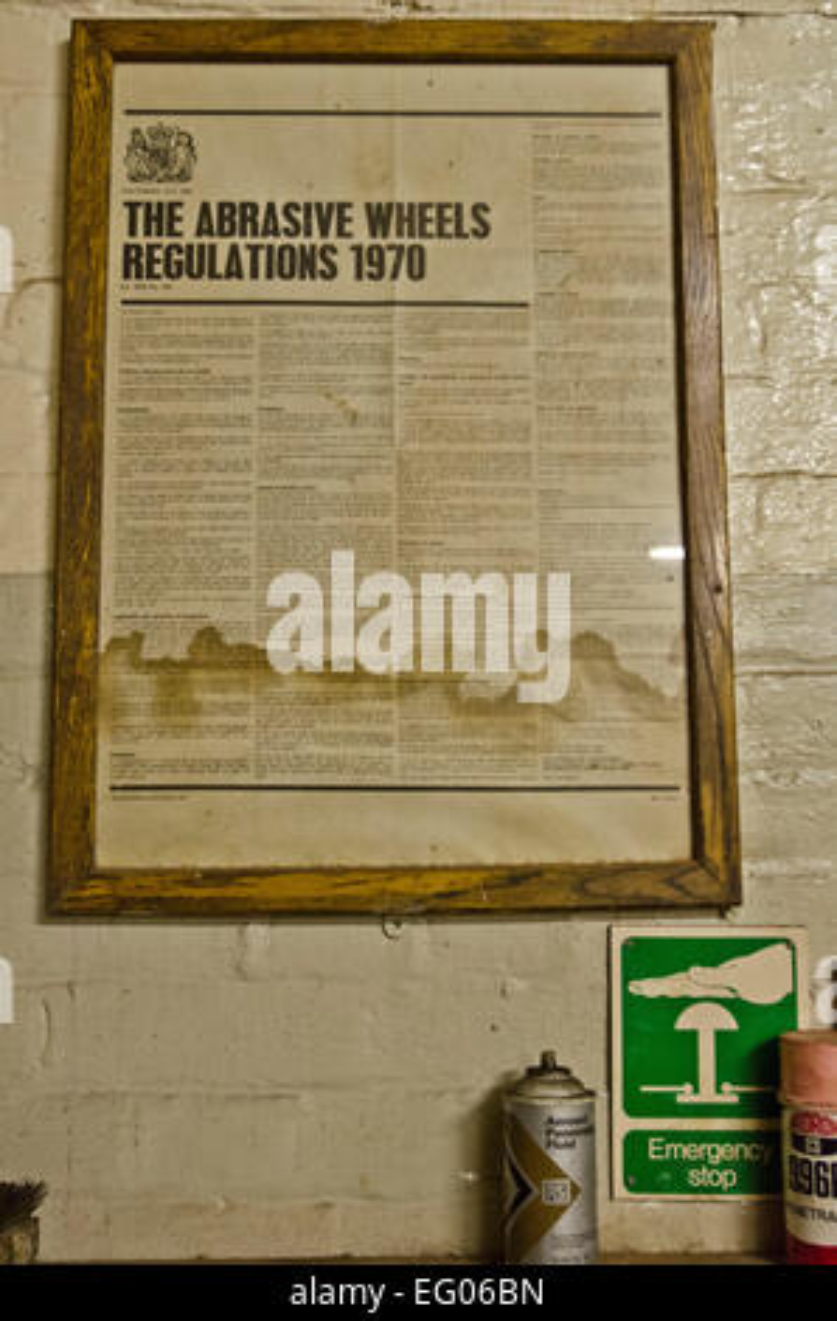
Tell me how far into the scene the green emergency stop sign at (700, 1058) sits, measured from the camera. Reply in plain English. It's about 131 cm away.
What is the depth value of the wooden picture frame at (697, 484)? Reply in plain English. Around 135 cm.
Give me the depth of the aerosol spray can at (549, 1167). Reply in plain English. Approximately 124 cm.
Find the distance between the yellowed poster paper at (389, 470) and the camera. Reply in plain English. Somewhere near 135 cm.
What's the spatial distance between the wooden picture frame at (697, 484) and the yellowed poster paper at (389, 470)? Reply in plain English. My estimate is 24 cm.
